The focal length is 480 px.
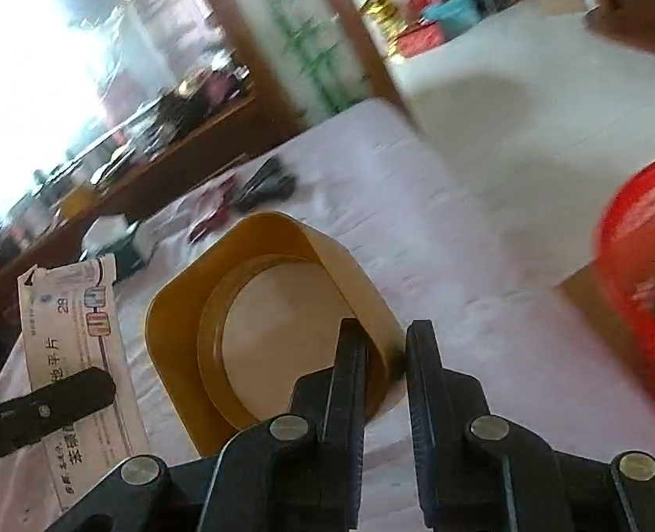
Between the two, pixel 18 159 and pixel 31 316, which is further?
pixel 18 159

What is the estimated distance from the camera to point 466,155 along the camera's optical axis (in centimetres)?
217.1

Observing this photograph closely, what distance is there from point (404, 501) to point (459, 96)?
283.2 centimetres

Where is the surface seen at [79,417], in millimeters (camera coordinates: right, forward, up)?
(-100, 170, -63)

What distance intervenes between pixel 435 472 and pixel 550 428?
0.683ft

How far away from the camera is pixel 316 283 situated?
0.145 metres

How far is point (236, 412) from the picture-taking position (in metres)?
0.147

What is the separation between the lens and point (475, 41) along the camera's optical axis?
3.365 m

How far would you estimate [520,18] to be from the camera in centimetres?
331.1

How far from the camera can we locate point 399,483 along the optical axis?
0.902 feet

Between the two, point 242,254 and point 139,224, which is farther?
point 139,224

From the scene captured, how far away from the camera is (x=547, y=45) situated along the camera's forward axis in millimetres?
2640

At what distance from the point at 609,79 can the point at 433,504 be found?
255.4cm

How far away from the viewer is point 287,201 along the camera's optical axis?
699 mm

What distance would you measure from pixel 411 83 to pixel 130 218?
273.8cm

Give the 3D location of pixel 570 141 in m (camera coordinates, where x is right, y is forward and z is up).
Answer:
(1.021, 1.800, 0.507)

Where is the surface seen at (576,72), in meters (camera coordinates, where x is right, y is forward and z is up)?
(1.337, 2.197, 1.022)

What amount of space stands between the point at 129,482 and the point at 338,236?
1.588 feet

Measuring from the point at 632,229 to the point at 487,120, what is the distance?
2.222 meters

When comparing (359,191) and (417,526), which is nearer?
(417,526)

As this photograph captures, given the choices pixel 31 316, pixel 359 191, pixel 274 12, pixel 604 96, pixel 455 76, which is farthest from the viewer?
pixel 455 76

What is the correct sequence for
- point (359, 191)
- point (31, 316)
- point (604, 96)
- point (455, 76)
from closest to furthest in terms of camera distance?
point (31, 316) → point (359, 191) → point (604, 96) → point (455, 76)

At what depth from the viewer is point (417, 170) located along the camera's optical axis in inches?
22.43
